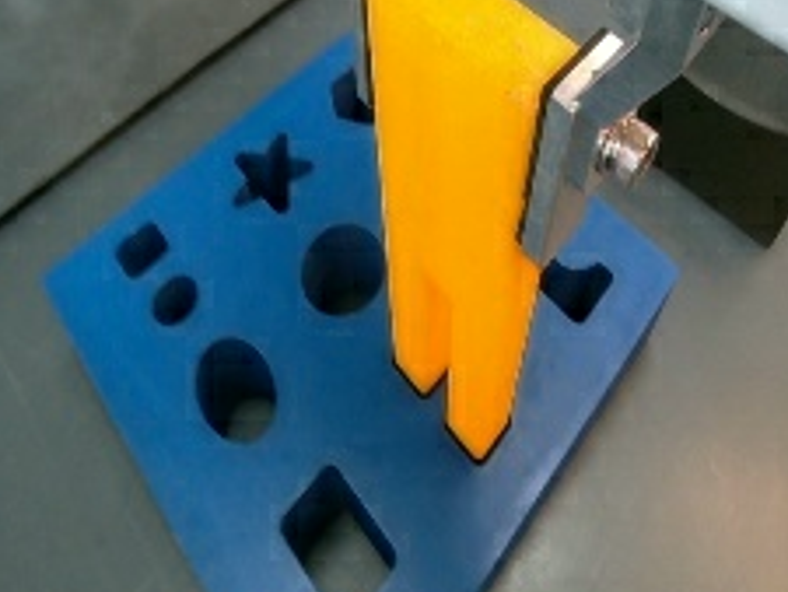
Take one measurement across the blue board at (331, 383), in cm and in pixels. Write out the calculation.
Actual size: about 24.0 cm
Edges: (97, 234), (531, 511)
Size in the image = sqrt((531 - 97)^2 + (511 - 234)^2) = 515 px
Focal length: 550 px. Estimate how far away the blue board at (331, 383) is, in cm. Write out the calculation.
Depth = focal length * actual size / size in the image = 550 * 24.0 / 515 = 25.6 cm
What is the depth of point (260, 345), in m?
0.257
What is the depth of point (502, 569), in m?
0.257
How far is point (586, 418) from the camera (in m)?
0.240
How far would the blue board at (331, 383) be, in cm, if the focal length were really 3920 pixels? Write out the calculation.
Depth = focal length * actual size / size in the image = 3920 * 24.0 / 515 = 182.7 cm
